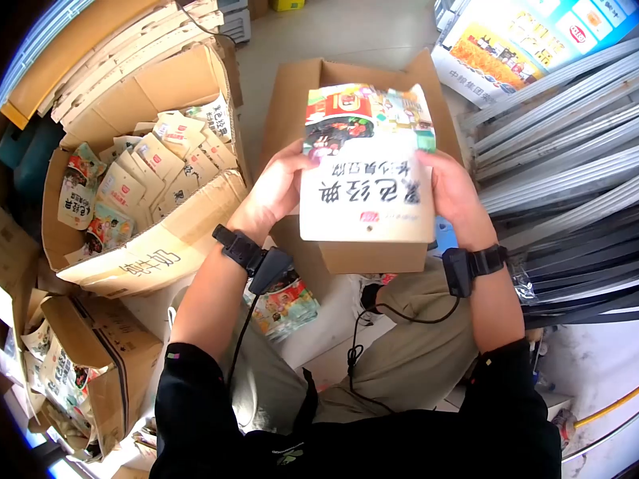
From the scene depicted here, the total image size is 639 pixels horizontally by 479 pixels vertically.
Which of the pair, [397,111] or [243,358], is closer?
[397,111]

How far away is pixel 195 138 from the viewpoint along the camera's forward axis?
0.617 metres

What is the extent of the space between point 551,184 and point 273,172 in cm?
93.8

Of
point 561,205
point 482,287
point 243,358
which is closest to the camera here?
point 482,287

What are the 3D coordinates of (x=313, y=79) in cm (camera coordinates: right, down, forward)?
(-2.8, -46.7, 61.0)

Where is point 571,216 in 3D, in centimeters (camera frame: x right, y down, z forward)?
(78.5, -7.2, 45.5)

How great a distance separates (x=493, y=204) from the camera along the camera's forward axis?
31.02 inches

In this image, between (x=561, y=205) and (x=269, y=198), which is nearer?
(x=269, y=198)

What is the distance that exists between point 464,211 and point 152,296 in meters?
0.913

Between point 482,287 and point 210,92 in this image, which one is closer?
point 482,287

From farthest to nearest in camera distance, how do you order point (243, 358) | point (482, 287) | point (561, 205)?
point (561, 205)
point (243, 358)
point (482, 287)

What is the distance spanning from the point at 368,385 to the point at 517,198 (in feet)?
2.747

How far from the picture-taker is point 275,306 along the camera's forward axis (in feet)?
2.278

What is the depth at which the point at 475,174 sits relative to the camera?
932 mm

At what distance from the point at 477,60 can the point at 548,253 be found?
97.1 cm

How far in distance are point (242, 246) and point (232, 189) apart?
179 mm

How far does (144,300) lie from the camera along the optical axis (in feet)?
2.309

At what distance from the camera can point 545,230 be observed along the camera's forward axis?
0.517m

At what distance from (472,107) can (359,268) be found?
4.275 ft

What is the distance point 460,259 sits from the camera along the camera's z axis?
0.925 feet

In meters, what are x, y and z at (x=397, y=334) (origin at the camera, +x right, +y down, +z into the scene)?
(0.156, 0.194, 0.455)

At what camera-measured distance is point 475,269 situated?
11.34 inches

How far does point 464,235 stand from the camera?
0.973ft
